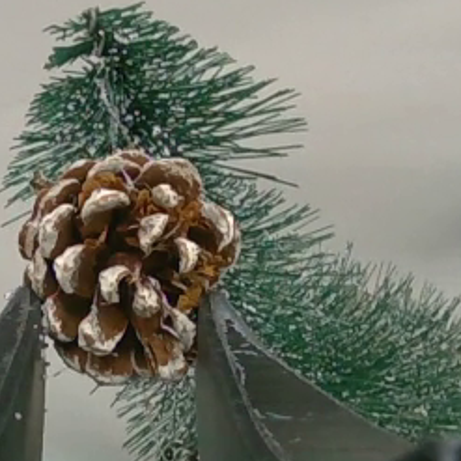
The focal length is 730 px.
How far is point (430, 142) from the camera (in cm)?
53.2
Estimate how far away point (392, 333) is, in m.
0.277
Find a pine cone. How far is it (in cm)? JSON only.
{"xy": [124, 245], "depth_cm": 14.1}
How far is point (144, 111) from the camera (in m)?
0.178
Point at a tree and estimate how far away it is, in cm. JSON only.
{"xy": [394, 348], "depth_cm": 27.4}
